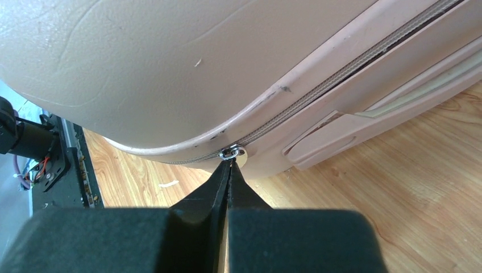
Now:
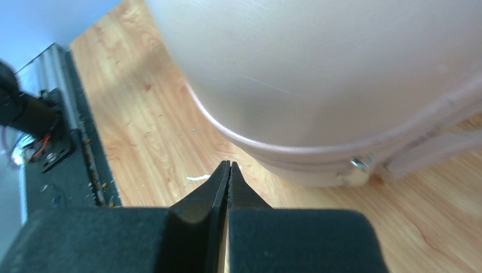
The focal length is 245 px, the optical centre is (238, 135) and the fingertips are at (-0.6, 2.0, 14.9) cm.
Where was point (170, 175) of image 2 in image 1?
[145, 184]
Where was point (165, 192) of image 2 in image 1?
[140, 201]
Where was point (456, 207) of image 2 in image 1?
[411, 193]
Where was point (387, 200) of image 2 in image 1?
[340, 191]
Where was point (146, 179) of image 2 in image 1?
[126, 189]
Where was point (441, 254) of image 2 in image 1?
[394, 247]
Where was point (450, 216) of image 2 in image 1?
[405, 204]
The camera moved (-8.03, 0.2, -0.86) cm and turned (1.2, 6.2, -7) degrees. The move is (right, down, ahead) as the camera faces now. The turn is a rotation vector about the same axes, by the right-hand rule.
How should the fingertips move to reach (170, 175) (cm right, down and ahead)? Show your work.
In image 1: (145, 184)
Lens distortion: small
With the camera's turn undone = (145, 184) rotated by (-1.2, -6.2, 7) degrees = (107, 178)
Disparity in x = 107 − 170 = -63 px
Pixels from centre = 107 − 238 = -131 px
Depth = (focal length × move right − pixels from centre × move ahead) ÷ disparity = (245 × (-8.03) − (-131) × (-0.86)) ÷ (-63) = (-1967.35 − 112.66) ÷ (-63) = -2080.01 ÷ (-63) = 33.0 cm
Right of the camera = (x − centre x) × depth ÷ focal length = (170 − 238) × 33.0 ÷ 245 = -9.2 cm
Down from the camera = (y − centre y) × depth ÷ focal length = (175 − 135) × 33.0 ÷ 245 = 5.4 cm
From the fingertips = (right, down, depth) − fingertips = (-9.2, 5.4, 33.0) − (-0.6, 2.0, 14.9) = (-8.6, 3.4, 18.1) cm
Is that point where the fingertips would close? no
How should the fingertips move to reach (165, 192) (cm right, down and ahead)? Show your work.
In image 1: (140, 201)
Lens distortion: small
With the camera's turn undone = (140, 201) rotated by (-1.2, -6.2, 7) degrees = (99, 195)
Disparity in x = 99 − 165 = -66 px
Pixels from centre = 99 − 238 = -139 px
Depth = (focal length × move right − pixels from centre × move ahead) ÷ disparity = (245 × (-8.03) − (-139) × (-0.86)) ÷ (-66) = (-1967.35 − 119.54) ÷ (-66) = -2086.89 ÷ (-66) = 31.6 cm
Right of the camera ≈ -9.6 cm
Down from the camera ≈ 7.4 cm
From the fingertips = (right, down, depth) − fingertips = (-9.6, 7.4, 31.6) − (-0.6, 2.0, 14.9) = (-9.0, 5.4, 16.7) cm
Is that point where the fingertips would close? no
